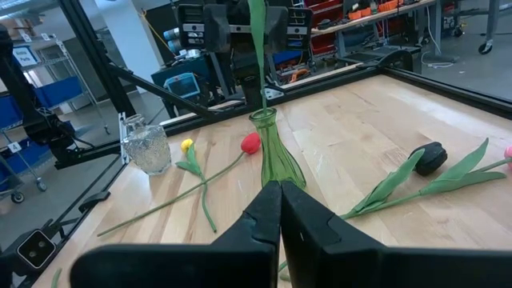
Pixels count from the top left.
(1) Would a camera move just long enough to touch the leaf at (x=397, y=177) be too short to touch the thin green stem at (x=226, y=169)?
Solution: Yes
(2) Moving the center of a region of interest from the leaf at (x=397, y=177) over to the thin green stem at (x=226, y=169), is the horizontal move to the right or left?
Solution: Left
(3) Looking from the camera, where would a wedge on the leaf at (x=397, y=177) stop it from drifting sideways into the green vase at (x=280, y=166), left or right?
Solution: Left
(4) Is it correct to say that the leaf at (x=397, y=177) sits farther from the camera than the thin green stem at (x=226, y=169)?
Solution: No
